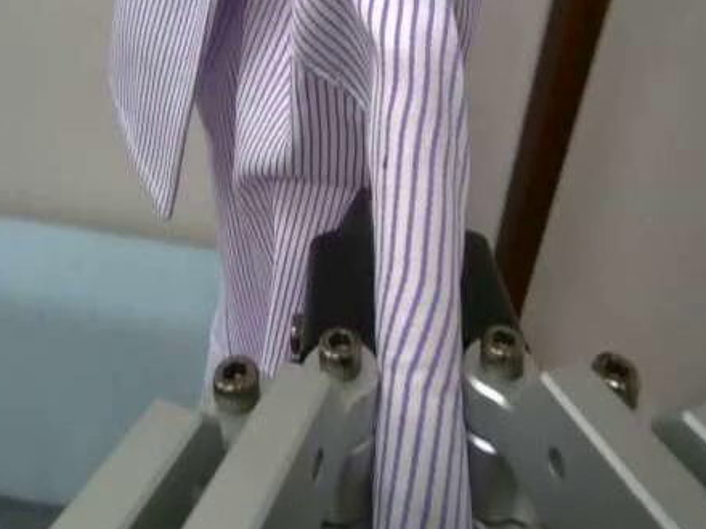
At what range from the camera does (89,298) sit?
2.287ft

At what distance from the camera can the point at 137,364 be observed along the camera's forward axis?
705mm

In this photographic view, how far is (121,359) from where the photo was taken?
2.312 ft

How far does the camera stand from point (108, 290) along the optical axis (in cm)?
69.9

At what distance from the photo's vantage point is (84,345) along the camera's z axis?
70.2cm

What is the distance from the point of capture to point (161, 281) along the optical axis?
2.312 ft

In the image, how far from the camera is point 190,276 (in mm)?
722

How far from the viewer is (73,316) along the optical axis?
0.69m
